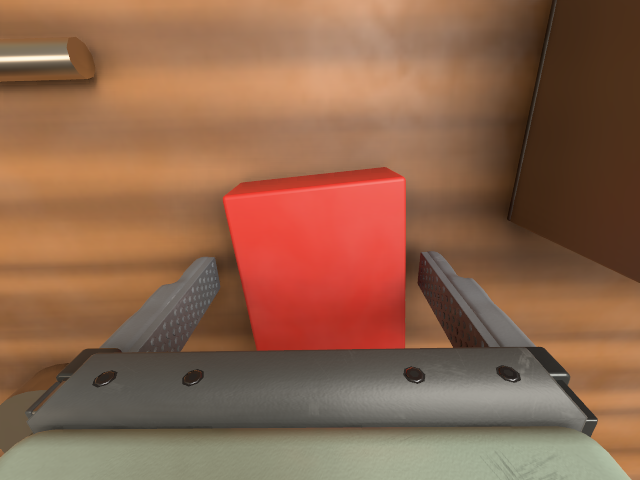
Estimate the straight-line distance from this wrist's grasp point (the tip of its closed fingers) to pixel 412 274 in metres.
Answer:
0.06

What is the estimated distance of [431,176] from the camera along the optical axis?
0.524 feet

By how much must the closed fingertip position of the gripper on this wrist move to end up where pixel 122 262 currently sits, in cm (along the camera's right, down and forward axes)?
(-11.5, -0.3, 1.0)

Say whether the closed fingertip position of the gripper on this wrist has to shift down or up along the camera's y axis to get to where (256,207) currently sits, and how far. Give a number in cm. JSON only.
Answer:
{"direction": "up", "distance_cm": 3.1}

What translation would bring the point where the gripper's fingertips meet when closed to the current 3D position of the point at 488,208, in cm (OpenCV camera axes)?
(9.7, -3.5, 0.4)

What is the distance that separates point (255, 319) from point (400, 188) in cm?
9.4

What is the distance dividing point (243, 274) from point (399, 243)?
0.07 meters

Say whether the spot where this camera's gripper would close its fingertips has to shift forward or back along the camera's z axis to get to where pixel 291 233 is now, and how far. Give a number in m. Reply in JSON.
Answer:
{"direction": "back", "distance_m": 0.031}

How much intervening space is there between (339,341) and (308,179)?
8.5 centimetres

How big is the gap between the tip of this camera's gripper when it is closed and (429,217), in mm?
71

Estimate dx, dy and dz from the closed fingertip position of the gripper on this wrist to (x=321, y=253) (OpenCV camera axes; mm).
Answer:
(2, -10, -27)

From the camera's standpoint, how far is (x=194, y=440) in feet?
0.17

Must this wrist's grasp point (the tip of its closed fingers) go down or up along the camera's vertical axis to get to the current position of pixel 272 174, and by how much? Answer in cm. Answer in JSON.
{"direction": "up", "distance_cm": 5.2}

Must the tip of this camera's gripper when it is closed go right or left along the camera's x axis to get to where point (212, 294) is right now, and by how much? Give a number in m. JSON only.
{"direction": "left", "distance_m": 0.055}

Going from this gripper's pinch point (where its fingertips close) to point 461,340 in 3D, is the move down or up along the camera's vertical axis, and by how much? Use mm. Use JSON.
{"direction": "down", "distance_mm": 21}

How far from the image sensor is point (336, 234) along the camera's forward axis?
13.3cm

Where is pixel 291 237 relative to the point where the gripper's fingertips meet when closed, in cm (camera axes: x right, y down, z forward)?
(-1.1, -1.8, -3.0)

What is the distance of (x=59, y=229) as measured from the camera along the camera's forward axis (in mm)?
165

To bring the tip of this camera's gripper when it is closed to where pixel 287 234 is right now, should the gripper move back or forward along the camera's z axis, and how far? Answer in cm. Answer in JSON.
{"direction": "back", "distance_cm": 3.1}

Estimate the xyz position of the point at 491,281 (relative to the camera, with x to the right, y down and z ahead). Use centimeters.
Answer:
(10.8, 2.6, 18.5)
